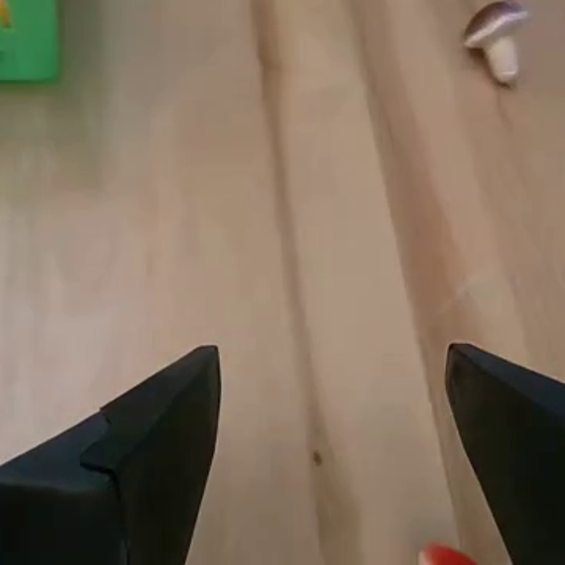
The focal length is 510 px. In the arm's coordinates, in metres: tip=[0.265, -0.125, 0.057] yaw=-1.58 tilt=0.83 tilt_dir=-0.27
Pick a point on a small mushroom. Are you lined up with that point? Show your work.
Small mushroom: pixel (492, 32)
Going straight down, the gripper lands at: (264, 428)
Error right in the image ≈ 0.097 m
Error up in the image ≈ 0.180 m
Image right, in the arm's axes = (cos(yaw), sin(yaw)) = (cos(-1.58), sin(-1.58)) = (-0.009, -1.000)
Image up, in the arm's axes = (-sin(yaw), cos(yaw)) = (1.000, -0.009)
Move = error right × image right + error up × image up = 0.097 × (-0.009, -1.000) + 0.180 × (1.000, -0.009) = (0.179, -0.099) m
Goal = tip + move = (0.265, -0.125) + (0.179, -0.099) = (0.444, -0.224) m
Length of the move = √(0.179² + (-0.099)²) = 0.205 m
Lined up (within 0.02 m)? 0.205 ≥ 0.02, so no
